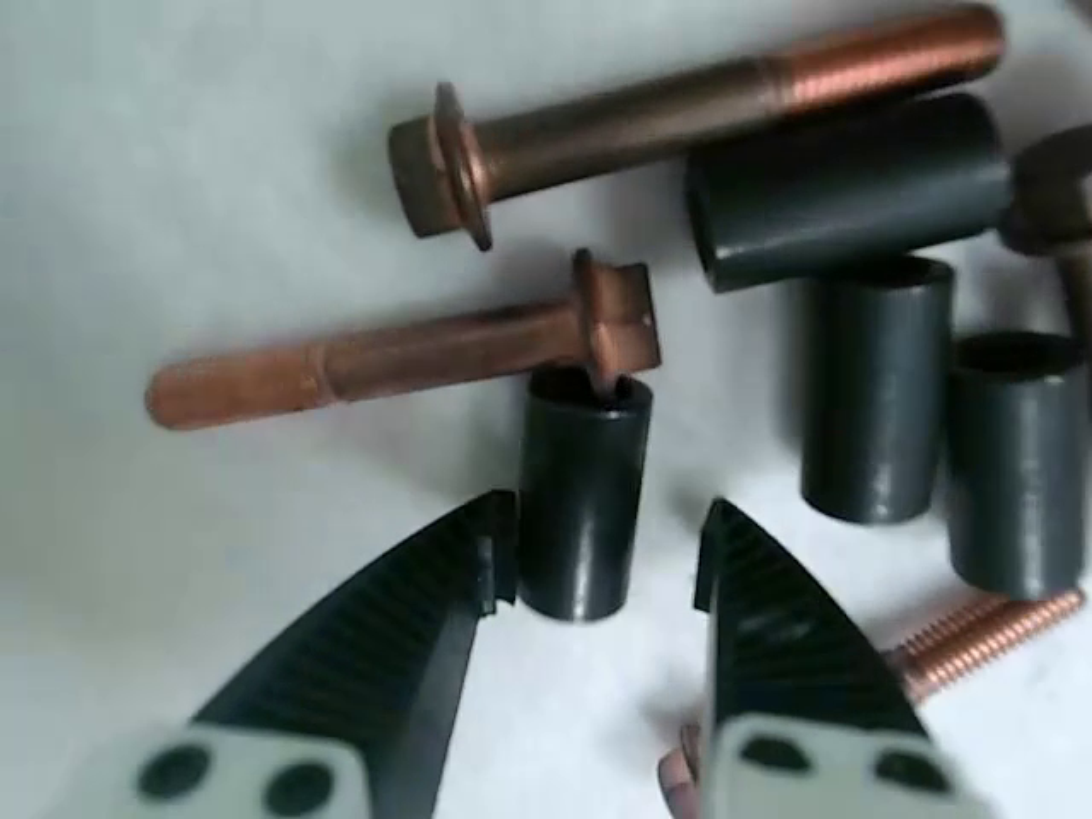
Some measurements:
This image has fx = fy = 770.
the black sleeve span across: 2.2 cm.
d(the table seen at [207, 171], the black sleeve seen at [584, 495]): 8.8 cm.
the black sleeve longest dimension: 4.4 cm.
